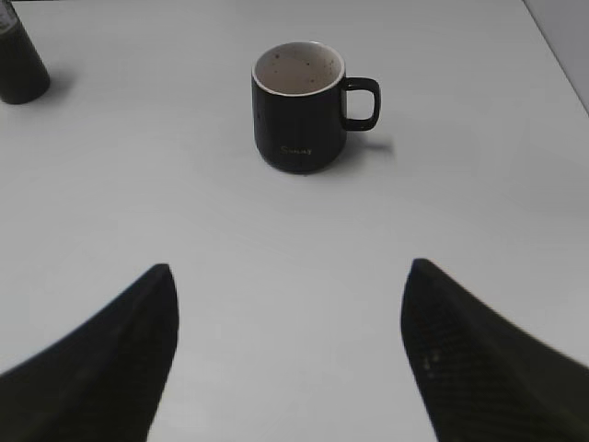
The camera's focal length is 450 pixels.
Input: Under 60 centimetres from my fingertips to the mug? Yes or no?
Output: Yes.
